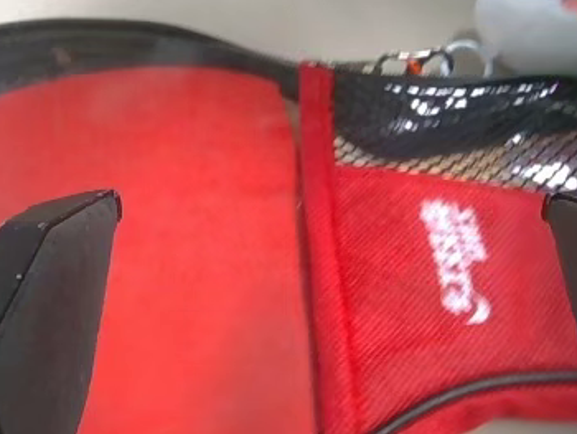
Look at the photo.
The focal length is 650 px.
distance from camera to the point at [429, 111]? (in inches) About 8.6 inches
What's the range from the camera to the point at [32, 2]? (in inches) About 10.7 inches
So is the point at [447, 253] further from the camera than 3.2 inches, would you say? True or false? True
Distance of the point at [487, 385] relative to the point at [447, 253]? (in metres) About 0.037 metres
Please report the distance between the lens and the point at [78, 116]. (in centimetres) About 21.3 centimetres
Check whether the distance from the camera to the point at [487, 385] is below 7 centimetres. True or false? False
